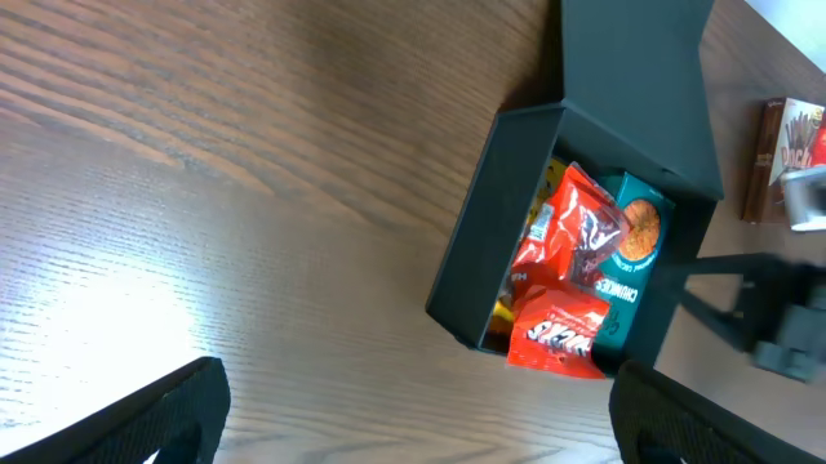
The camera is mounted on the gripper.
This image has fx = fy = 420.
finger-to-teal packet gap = 34.6 centimeters.
